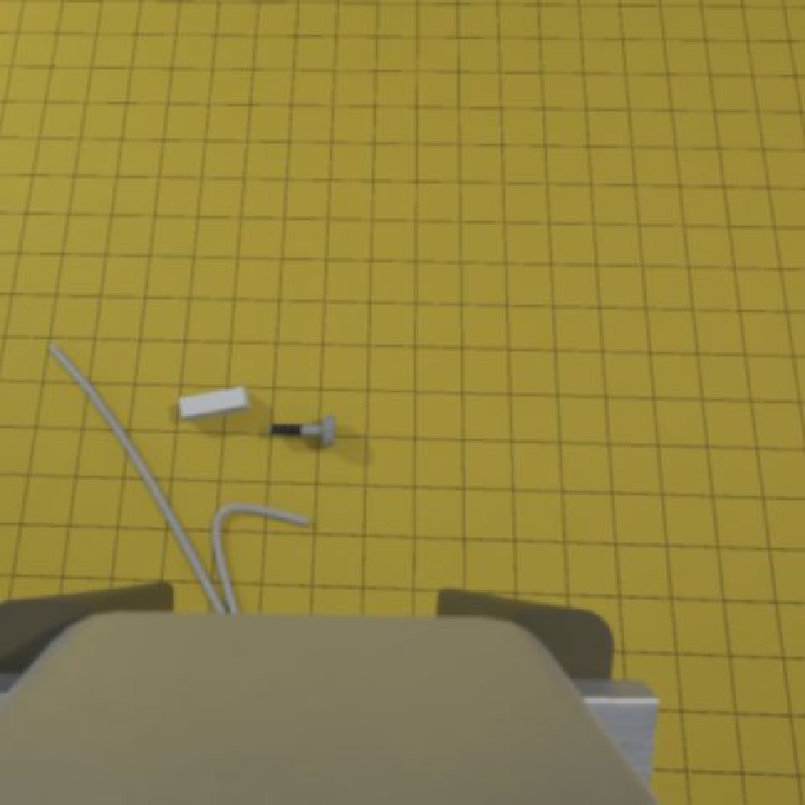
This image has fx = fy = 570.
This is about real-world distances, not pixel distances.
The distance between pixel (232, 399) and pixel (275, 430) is 41 mm.
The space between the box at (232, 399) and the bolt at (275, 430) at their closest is 23 mm.
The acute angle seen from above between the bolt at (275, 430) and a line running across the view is 0 deg.
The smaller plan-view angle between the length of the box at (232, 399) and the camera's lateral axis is 12 deg.
